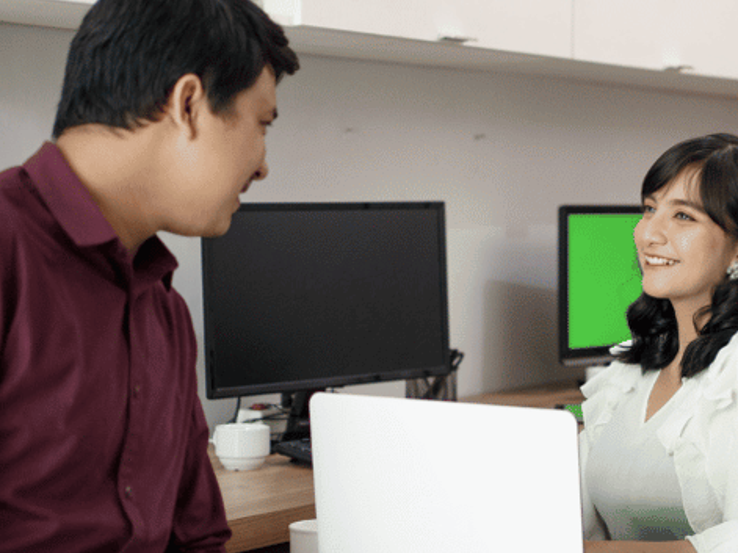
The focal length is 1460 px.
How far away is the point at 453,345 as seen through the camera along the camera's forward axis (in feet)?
11.1

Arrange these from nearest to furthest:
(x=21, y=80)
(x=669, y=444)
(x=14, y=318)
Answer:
(x=14, y=318) → (x=669, y=444) → (x=21, y=80)

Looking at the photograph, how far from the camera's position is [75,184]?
1353mm

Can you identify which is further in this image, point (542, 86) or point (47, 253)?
point (542, 86)

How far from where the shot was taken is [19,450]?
131 centimetres

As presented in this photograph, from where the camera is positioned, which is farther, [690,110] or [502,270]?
[690,110]

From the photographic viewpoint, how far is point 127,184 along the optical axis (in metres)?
1.38

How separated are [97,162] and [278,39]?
202 mm

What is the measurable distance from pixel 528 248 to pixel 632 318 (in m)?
1.42

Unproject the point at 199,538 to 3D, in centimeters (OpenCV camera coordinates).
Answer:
(-17, 27, 158)

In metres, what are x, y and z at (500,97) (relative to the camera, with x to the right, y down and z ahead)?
(0.32, -0.44, 3.58)

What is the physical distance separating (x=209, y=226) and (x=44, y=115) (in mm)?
1287

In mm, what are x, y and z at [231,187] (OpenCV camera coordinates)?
(-125, -83, 1380)

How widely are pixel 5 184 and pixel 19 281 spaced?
100mm

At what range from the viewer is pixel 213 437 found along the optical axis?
268 centimetres

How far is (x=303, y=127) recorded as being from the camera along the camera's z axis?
3066mm

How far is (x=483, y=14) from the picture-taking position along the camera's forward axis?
2.87 meters

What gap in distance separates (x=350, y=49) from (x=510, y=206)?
803 mm

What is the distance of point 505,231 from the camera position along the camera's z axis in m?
3.59

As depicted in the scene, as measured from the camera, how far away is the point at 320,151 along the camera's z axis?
3.11m

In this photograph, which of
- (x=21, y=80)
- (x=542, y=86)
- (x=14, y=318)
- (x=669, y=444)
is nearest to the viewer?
(x=14, y=318)

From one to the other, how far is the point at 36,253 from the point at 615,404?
1.10m

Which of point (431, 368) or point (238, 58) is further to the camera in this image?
point (431, 368)
